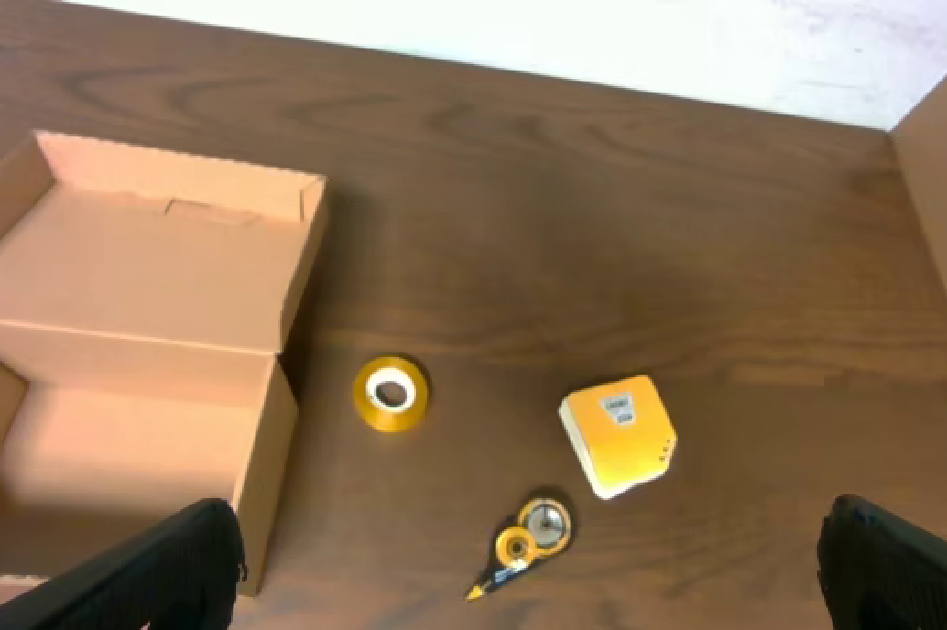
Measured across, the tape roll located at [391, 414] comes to five centimetres.
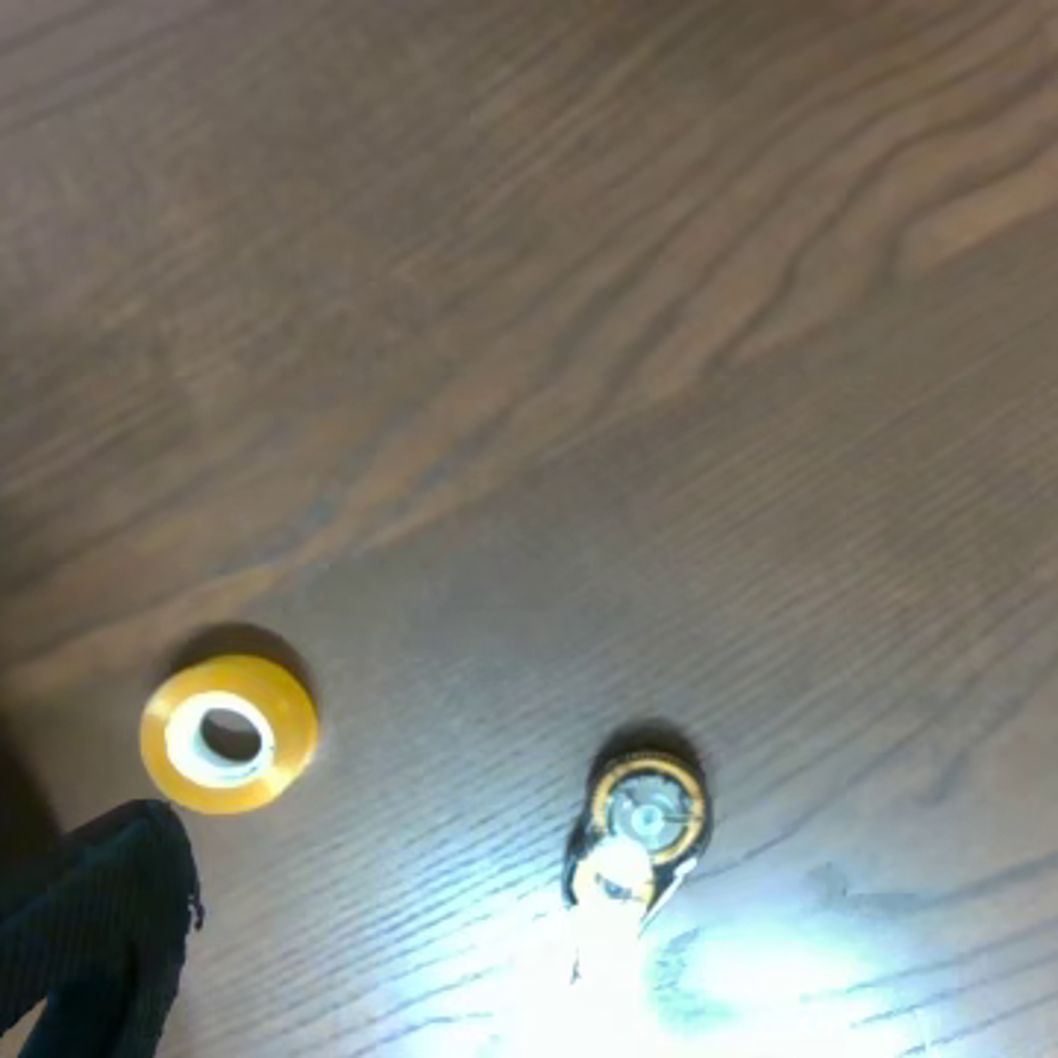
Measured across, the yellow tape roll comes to six centimetres.
